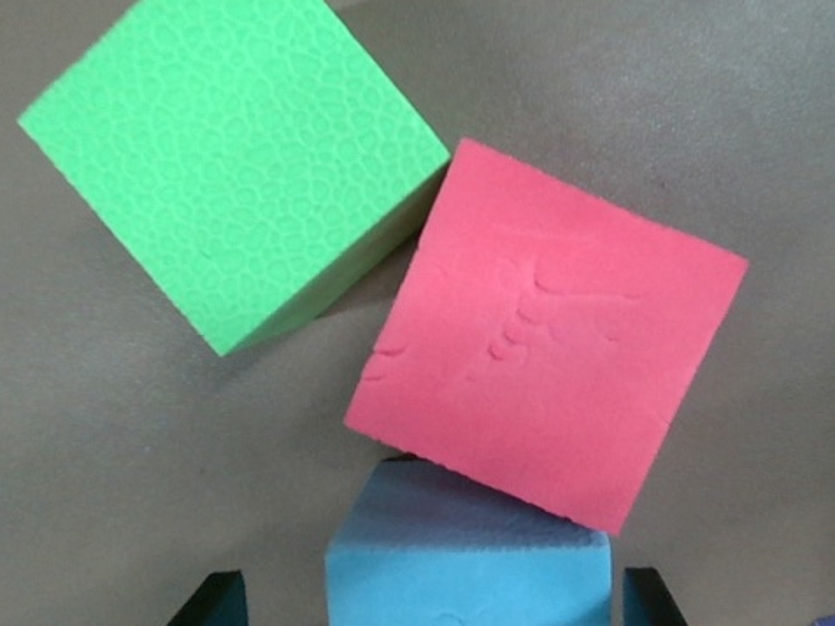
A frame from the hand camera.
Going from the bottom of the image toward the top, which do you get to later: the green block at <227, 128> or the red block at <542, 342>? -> The green block.
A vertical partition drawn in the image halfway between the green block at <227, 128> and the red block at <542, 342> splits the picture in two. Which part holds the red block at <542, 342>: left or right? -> Right.
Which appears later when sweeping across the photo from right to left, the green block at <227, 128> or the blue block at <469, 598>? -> The green block.
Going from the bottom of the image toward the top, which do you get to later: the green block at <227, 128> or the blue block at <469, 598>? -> The green block.
